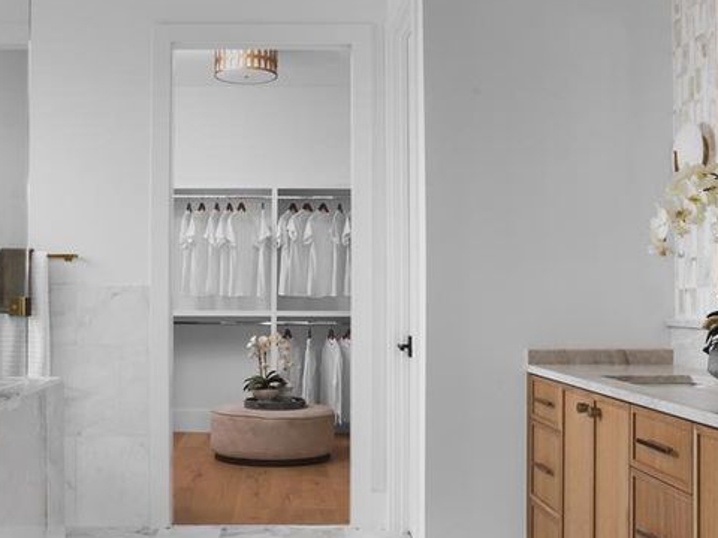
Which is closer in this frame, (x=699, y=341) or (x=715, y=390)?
(x=715, y=390)

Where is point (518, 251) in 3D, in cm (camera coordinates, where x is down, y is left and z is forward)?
(-6, -54, 329)

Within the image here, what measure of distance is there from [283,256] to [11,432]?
15.4 ft

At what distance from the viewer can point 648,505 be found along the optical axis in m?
2.21

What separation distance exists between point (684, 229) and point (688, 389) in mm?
413

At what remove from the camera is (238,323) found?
6.87 meters

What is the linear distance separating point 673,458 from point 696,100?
154cm

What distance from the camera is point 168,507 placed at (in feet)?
13.8

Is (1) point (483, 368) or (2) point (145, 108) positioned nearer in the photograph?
(1) point (483, 368)

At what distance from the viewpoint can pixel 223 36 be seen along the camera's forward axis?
427cm

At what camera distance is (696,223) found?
2469 millimetres

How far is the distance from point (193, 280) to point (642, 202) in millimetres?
3973

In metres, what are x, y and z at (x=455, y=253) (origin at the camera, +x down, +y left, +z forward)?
(-0.05, -0.33, 3.26)

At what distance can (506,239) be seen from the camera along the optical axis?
3.29m

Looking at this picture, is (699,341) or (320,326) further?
(320,326)

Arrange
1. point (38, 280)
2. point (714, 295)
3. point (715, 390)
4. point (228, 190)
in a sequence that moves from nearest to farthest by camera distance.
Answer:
point (715, 390), point (714, 295), point (38, 280), point (228, 190)

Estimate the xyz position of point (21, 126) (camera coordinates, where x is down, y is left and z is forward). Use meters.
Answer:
(-0.37, 0.87, 2.37)

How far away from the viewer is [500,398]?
3282mm

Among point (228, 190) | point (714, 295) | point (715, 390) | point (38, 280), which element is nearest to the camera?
point (715, 390)

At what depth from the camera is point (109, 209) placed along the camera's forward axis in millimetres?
4207

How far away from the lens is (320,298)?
684 centimetres

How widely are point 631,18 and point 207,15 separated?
190cm

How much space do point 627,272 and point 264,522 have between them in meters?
2.07
